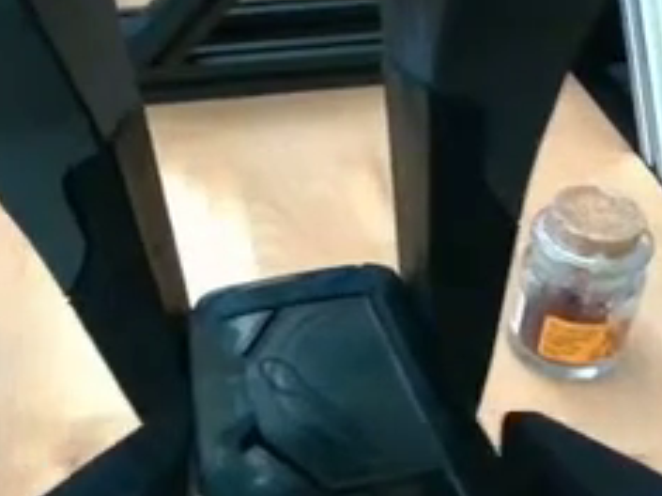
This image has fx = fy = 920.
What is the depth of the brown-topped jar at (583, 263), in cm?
31.1
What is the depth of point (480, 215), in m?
0.106
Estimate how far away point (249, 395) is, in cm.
10.2
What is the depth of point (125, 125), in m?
0.111
